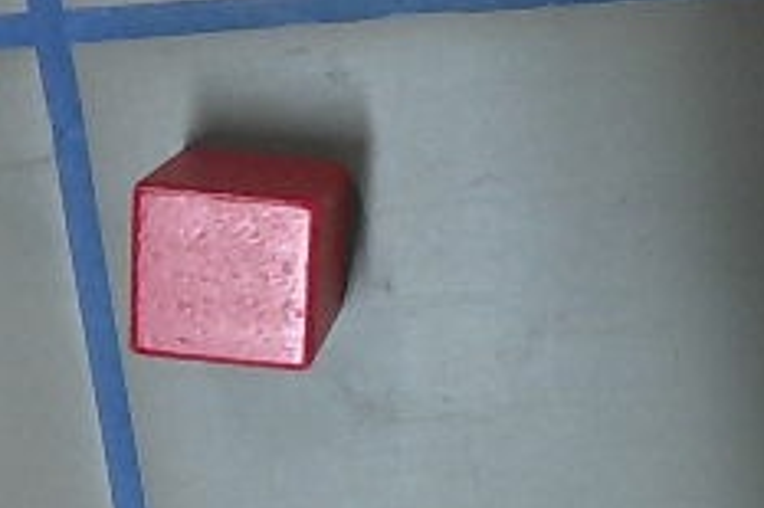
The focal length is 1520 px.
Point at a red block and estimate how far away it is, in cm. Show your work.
Pixel: (241, 237)
Opposite edges: (231, 363), (250, 154)
Apparent size = √((250 - 231)² + (363 - 154)²) = 210 px
True size ≈ 6.0 cm
Distance from the camera = focal length · true size / apparent size = 1520 · 6.0 / 210 = 43.4 cm
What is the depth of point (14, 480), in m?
0.471
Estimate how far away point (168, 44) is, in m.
0.435
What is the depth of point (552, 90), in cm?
43.9
